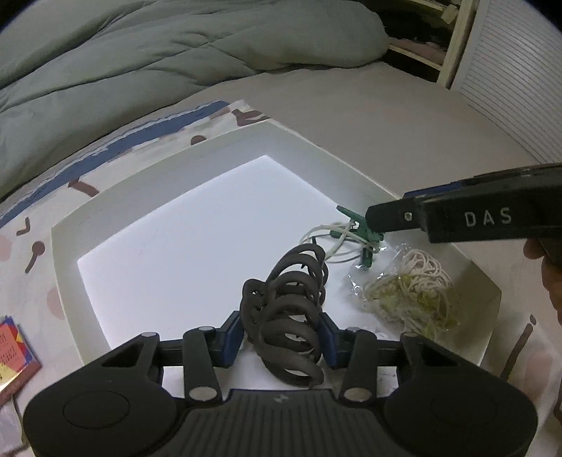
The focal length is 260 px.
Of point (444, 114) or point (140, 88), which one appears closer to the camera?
point (140, 88)

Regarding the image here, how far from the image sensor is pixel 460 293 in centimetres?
19.0

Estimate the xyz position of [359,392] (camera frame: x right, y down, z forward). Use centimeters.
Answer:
(2.1, 3.7, 6.1)

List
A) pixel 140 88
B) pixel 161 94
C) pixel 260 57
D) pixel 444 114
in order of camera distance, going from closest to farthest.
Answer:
1. pixel 140 88
2. pixel 161 94
3. pixel 260 57
4. pixel 444 114

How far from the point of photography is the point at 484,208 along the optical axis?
7.7cm

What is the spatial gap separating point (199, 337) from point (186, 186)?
0.213m

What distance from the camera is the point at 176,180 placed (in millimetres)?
254

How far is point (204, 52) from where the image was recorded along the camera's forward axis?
16.56 inches

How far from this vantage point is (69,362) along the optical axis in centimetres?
15.3

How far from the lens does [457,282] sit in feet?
0.643

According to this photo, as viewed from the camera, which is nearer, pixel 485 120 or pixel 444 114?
pixel 444 114

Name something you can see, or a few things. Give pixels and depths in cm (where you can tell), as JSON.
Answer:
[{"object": "slatted door", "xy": [509, 70]}, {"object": "shallow white box", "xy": [67, 246], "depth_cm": 18.8}]

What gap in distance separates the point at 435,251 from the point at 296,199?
0.495ft

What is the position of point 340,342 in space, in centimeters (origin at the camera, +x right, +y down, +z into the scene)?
(2.6, 3.8, 10.6)

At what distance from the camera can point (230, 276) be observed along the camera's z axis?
0.215 m

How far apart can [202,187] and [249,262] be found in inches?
4.44

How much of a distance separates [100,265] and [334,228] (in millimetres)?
230

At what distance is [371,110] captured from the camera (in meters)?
0.480
